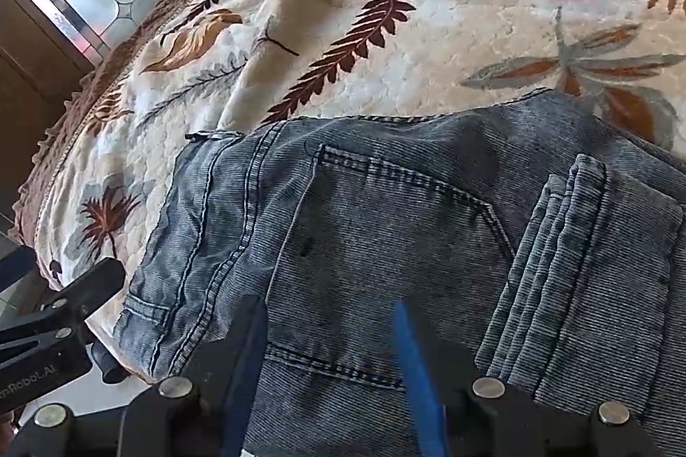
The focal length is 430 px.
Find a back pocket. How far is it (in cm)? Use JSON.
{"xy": [379, 231], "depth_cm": 20.8}
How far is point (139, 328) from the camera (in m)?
0.262
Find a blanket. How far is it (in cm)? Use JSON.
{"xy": [666, 33], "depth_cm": 23.3}
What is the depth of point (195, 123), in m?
0.405
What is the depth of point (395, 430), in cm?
17.2
